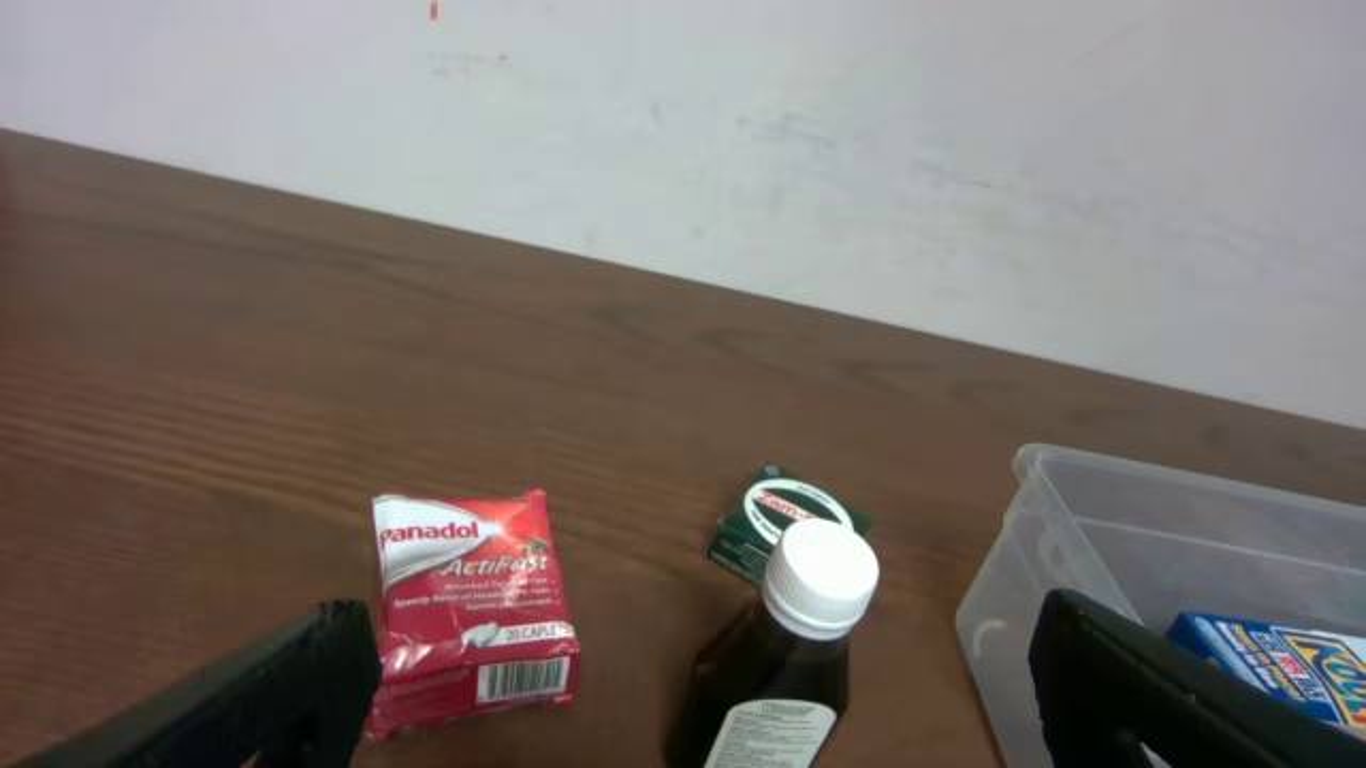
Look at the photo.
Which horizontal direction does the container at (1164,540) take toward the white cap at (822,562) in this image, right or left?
left
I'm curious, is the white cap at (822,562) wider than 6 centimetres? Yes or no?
no
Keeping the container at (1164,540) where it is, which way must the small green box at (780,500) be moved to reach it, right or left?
right
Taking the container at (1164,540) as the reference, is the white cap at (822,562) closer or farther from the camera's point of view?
closer
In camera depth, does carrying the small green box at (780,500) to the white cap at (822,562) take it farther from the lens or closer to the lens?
closer
